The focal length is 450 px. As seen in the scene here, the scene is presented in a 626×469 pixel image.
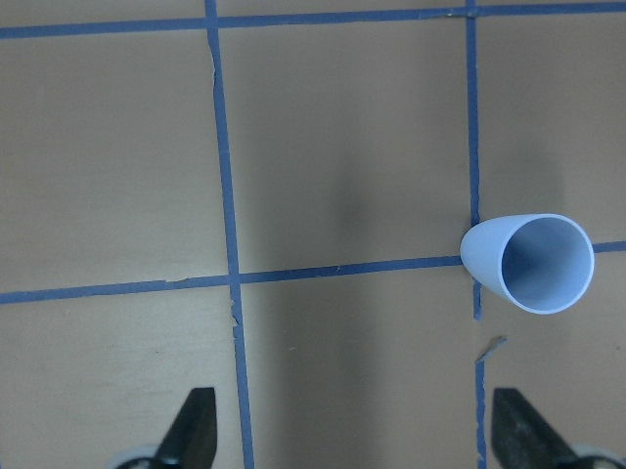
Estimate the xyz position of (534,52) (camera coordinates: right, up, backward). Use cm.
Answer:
(21.1, 17.7, -43.8)

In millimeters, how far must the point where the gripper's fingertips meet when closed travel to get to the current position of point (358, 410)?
322

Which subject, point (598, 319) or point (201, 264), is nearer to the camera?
point (201, 264)

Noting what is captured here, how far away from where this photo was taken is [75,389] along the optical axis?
430mm

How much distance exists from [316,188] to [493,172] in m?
0.176

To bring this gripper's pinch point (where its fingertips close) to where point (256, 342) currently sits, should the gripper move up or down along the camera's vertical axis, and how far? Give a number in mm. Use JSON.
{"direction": "down", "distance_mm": 48}

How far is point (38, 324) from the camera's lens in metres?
0.421

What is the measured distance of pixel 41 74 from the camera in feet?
1.316

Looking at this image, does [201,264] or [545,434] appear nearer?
[545,434]

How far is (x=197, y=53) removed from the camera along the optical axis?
1.349 ft

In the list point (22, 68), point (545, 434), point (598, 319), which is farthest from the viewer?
point (598, 319)

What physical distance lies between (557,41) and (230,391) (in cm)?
46.8

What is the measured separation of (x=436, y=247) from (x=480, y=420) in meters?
0.190

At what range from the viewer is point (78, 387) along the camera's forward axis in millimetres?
430

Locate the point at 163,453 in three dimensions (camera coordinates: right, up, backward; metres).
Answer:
(-0.037, -0.054, -0.110)

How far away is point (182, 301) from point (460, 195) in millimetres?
288

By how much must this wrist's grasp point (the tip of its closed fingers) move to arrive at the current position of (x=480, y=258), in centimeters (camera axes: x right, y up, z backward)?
(12.9, 3.7, -22.9)

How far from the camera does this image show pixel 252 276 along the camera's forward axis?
1.428 feet

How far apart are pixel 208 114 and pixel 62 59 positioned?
0.447 feet

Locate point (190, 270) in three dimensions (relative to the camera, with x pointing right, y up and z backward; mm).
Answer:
(-121, -35, -429)

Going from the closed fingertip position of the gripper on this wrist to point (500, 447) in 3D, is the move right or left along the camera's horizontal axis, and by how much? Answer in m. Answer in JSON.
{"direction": "right", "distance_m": 0.044}

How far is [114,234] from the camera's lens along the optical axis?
0.420 m

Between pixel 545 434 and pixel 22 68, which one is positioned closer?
pixel 545 434

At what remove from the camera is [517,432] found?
0.417 ft

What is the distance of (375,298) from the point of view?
1.470 ft

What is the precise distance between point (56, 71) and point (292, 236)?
0.258 metres

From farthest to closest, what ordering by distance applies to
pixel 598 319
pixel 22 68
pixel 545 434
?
pixel 598 319
pixel 22 68
pixel 545 434
